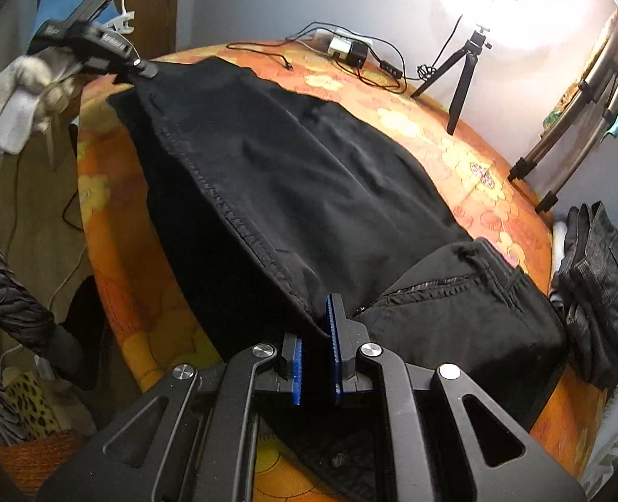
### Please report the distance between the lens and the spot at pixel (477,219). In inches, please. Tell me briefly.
About 10.1 inches from the camera.

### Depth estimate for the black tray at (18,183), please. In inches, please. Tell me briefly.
I don't see any black tray in this image.

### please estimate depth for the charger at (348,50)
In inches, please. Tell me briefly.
Looks like 17.1 inches.

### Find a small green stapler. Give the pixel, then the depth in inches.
I don't see the small green stapler anywhere in the frame.

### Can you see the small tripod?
Yep

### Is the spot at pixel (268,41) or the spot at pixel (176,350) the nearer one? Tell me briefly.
The nearer one is the spot at pixel (176,350).

